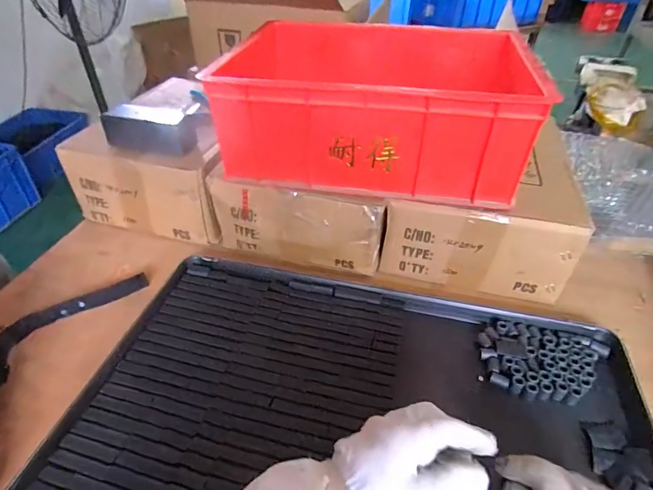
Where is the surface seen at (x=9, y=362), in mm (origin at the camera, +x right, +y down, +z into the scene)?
(-370, 138, 481)

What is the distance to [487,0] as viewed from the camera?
1873 millimetres

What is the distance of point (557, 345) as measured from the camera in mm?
509

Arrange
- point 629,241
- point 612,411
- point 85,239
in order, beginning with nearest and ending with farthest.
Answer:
1. point 612,411
2. point 629,241
3. point 85,239

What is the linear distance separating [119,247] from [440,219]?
1.628 ft

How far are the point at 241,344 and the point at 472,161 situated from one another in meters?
0.355

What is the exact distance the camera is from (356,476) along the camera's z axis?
30.2cm

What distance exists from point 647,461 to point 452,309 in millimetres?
249

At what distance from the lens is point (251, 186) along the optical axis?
0.575 meters

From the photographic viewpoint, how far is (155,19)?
2.410 m

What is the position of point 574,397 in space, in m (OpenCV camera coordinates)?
(0.274, 0.168, 0.456)

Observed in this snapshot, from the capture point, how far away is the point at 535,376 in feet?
1.548

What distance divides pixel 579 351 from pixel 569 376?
0.153ft

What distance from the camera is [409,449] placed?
31.6 cm

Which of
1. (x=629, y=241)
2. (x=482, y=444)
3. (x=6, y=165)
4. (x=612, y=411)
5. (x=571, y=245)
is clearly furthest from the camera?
(x=6, y=165)

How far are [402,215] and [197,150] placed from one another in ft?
1.097

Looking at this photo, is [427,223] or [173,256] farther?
[173,256]

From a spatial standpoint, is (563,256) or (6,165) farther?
(6,165)

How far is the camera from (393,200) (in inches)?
21.22

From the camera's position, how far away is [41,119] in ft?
6.834

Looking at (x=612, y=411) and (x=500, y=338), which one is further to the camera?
(x=500, y=338)

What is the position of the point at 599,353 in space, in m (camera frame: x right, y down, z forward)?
(0.332, 0.132, 0.502)

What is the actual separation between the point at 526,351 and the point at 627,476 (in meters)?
0.147
